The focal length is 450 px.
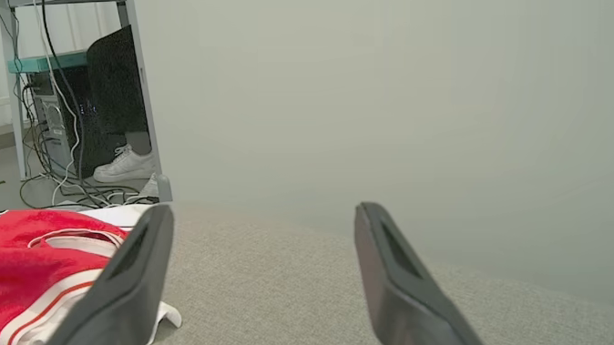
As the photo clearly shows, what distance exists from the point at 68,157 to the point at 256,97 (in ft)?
3.983

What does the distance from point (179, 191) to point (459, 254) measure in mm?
632

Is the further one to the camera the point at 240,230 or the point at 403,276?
the point at 240,230

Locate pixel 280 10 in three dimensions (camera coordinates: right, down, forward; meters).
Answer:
(-0.044, -0.269, 0.733)

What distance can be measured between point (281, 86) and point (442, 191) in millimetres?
315

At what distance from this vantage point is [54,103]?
1623 millimetres

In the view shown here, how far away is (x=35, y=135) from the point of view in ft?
5.516

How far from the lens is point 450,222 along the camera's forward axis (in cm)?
70.5

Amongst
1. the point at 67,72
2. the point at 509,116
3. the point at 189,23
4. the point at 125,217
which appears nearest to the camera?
the point at 125,217

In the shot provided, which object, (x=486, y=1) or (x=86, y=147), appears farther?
(x=86, y=147)

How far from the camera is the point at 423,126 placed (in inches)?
26.56

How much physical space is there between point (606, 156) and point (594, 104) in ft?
0.211

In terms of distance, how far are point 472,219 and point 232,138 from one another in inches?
18.02

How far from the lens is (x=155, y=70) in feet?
3.132

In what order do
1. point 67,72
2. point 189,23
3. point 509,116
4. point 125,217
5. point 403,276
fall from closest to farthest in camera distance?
point 403,276
point 125,217
point 509,116
point 189,23
point 67,72

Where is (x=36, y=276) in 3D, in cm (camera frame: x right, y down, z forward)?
(-21.1, 8.2, 33.7)

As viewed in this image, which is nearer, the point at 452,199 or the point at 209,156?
the point at 452,199

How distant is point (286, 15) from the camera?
72.9cm

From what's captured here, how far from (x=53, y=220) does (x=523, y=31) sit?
0.576 meters

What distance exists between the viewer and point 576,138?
576 millimetres

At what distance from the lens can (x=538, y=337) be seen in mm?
340

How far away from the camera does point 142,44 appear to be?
0.938m

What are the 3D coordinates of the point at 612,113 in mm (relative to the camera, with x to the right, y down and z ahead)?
(350, -69, 548)
